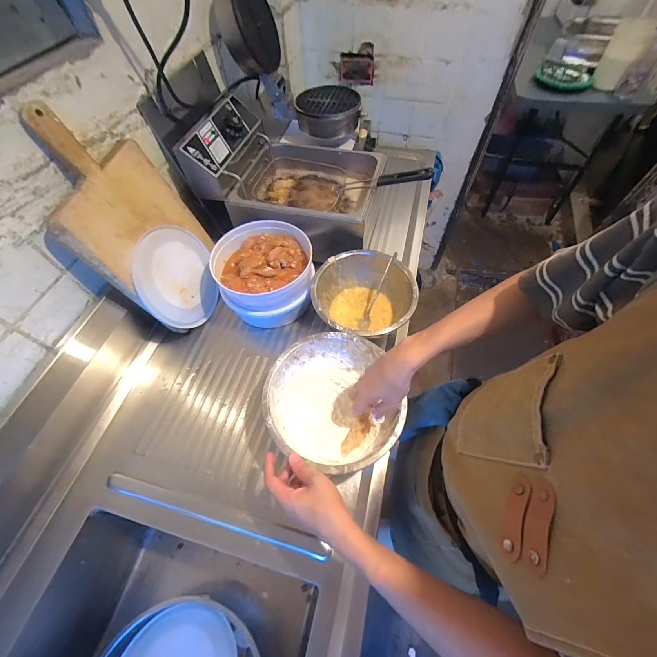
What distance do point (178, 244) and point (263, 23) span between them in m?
0.59

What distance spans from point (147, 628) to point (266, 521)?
11.93 inches

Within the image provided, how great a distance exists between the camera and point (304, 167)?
81.5cm

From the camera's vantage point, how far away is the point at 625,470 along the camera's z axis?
19.4 centimetres

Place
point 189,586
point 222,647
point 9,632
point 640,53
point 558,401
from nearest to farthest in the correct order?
point 558,401 < point 9,632 < point 222,647 < point 189,586 < point 640,53

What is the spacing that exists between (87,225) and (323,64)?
3.086 feet

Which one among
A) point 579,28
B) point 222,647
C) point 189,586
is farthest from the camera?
point 579,28

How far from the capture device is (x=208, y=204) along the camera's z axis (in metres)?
0.73

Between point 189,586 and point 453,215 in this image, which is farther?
point 453,215

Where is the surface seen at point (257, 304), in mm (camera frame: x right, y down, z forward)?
(-141, -47, 600)

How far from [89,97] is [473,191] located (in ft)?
6.88

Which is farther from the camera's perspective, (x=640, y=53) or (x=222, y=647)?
(x=640, y=53)

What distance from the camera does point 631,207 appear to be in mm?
1215

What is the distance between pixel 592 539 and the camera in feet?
0.68

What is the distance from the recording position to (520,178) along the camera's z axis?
1987mm

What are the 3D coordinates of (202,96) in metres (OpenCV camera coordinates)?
(-0.301, -0.555, 0.721)

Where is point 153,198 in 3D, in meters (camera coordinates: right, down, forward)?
(-0.342, -0.253, 0.591)

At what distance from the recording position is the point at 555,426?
0.826ft

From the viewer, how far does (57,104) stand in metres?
0.45

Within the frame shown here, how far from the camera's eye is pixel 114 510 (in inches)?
20.10

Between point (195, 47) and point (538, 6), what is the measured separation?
0.94m

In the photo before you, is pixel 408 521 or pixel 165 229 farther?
pixel 165 229

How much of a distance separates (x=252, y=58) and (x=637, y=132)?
214.5 centimetres
